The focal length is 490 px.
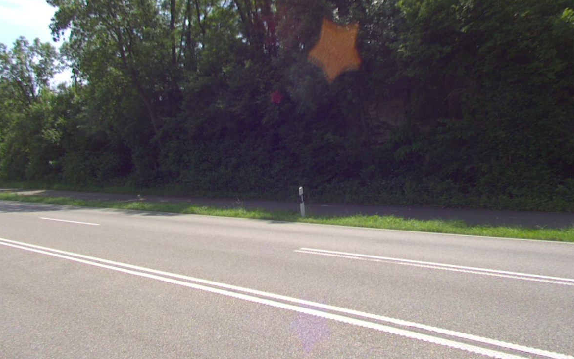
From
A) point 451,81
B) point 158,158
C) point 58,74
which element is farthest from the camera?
point 58,74

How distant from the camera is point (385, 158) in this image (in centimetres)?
2289

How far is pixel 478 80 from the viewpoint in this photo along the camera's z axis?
18990 millimetres

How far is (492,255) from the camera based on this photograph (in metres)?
8.57

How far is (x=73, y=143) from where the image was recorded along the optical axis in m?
43.1

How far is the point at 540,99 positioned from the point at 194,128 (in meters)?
19.1

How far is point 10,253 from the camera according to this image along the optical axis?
379 inches

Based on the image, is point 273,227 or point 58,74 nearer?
point 273,227

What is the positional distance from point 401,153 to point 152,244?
50.2 feet

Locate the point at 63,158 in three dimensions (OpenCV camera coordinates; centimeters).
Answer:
(-2174, -195, 4674)

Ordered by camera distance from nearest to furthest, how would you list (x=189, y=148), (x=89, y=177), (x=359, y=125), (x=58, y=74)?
1. (x=359, y=125)
2. (x=189, y=148)
3. (x=89, y=177)
4. (x=58, y=74)

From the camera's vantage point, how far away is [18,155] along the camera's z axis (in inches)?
2160

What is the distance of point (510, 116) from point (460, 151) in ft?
12.0

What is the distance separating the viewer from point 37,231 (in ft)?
44.0

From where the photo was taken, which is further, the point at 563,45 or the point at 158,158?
the point at 158,158

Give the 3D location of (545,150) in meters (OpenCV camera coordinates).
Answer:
(9.22, -1.01, 17.85)

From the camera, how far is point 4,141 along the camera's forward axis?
57971mm

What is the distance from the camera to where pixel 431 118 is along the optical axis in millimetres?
23359

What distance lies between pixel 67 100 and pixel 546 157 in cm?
4711

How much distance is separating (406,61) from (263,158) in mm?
10455

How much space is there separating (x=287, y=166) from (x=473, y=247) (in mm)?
16405

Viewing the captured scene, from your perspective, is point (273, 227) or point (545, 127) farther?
point (545, 127)

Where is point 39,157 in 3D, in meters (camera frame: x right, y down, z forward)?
(-24.48, -2.13, 47.28)
